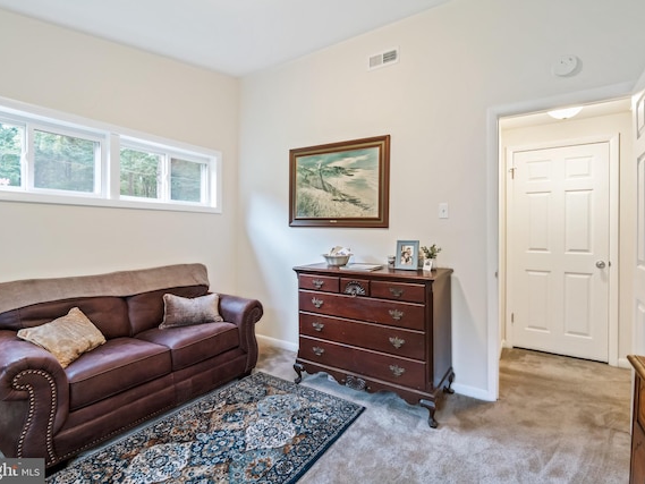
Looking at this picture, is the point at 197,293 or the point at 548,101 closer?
the point at 548,101

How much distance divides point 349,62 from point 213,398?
295 centimetres

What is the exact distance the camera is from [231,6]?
2.47 metres

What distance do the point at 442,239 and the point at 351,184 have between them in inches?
36.6

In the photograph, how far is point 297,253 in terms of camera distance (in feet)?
11.1

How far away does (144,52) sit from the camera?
9.99ft

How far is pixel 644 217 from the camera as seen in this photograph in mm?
1793

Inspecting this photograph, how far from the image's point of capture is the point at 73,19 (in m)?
2.54

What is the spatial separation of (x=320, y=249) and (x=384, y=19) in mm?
1995

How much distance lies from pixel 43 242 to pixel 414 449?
9.41 feet

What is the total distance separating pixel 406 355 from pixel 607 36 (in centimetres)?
231

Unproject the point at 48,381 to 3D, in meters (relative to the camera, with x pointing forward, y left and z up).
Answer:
(1.68, 1.35, -0.69)

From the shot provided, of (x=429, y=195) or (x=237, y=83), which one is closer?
(x=429, y=195)

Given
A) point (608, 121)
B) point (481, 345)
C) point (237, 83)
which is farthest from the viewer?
point (237, 83)

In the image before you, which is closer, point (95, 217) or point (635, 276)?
point (635, 276)

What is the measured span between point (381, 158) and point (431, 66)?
30.5 inches

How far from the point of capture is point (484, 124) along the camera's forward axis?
2.39m

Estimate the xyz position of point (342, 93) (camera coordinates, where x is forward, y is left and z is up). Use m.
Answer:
(3.03, -0.19, 1.34)

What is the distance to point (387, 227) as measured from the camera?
280 centimetres

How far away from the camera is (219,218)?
12.2 feet

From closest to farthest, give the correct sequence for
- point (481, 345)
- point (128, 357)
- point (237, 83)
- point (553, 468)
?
point (553, 468) → point (128, 357) → point (481, 345) → point (237, 83)

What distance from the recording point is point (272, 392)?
2.50 m

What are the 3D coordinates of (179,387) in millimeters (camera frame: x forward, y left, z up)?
(2282, 959, -976)
